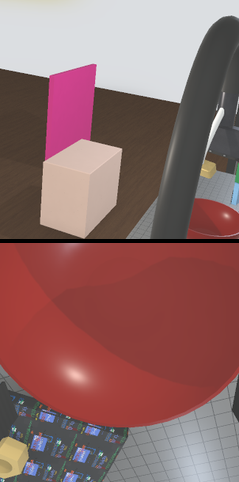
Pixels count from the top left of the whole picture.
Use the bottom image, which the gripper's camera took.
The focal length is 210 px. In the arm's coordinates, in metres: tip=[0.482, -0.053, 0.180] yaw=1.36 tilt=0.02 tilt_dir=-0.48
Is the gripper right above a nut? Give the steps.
Nut: at (9, 453)
Spot straight below the gripper: (131, 320)
Gap right in the image: about -0.137 m
Gap up in the image: about -0.136 m
Image right, in the arm's axes = (cos(yaw), sin(yaw)) = (cos(1.36), sin(1.36)) = (0.209, 0.978)
Image up, in the arm's axes = (-sin(yaw), cos(yaw)) = (-0.978, 0.209)
Move = gap right * image right + gap up * image up = -0.137 * (0.209, 0.978) + (-0.136) * (-0.978, 0.209) = (0.104, -0.162) m
New position = tip + move = (0.482, -0.053) + (0.104, -0.162) = (0.586, -0.215) m
Length of the move = sqrt(0.104^2 + (-0.162)^2) = 0.193 m
Lined up (within 0.02 m)? 0.193 >= 0.02, so no
